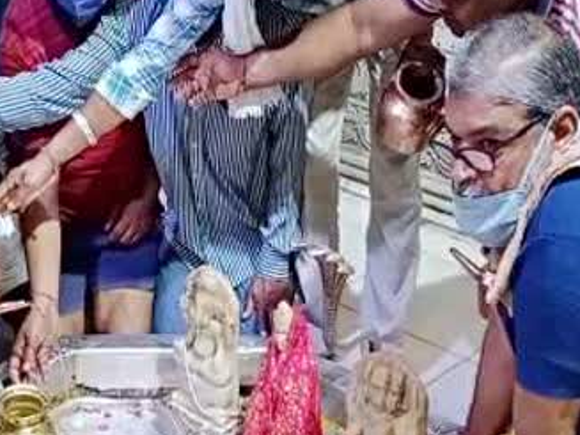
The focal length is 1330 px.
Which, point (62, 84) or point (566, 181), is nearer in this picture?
point (566, 181)

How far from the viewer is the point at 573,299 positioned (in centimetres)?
141

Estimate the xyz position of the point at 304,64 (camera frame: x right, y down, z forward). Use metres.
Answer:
(0.02, -0.25, 2.17)

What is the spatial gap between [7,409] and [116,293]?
1.99 feet

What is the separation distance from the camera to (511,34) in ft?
4.87

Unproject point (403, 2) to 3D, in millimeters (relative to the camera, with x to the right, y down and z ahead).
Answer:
(170, -324, 2057)

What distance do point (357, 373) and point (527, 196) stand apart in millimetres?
441

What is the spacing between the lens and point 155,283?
2532 millimetres

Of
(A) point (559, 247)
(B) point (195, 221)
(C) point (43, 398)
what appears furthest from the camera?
(B) point (195, 221)

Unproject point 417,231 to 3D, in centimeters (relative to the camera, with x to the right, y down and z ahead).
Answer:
(25, 3, 262)

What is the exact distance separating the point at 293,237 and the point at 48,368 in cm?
55

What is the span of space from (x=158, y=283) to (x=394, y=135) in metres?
0.64

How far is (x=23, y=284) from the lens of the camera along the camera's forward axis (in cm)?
249

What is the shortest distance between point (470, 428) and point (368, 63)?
0.80 meters

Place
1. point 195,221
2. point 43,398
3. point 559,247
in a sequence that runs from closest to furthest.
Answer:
point 559,247 → point 43,398 → point 195,221

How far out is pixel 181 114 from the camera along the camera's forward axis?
92.0 inches

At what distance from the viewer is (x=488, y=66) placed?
4.84 ft

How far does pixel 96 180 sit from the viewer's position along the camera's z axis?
2435mm

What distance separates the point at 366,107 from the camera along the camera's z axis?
11.8ft

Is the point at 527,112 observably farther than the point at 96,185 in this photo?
No

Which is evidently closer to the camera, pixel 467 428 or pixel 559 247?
pixel 559 247

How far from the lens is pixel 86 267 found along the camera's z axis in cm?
250

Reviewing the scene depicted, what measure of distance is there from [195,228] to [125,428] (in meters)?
0.49
